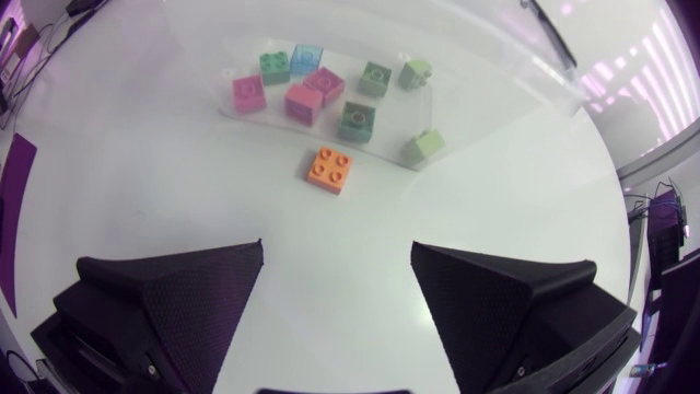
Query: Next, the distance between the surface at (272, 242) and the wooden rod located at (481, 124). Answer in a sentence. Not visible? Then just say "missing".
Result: missing
